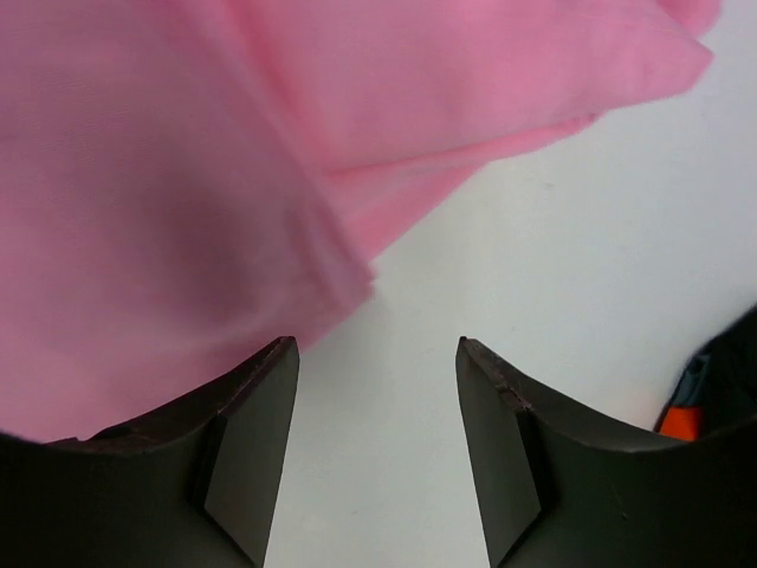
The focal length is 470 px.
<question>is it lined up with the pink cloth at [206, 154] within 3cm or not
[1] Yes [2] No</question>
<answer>2</answer>
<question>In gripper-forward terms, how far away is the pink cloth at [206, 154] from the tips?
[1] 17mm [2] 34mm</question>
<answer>2</answer>
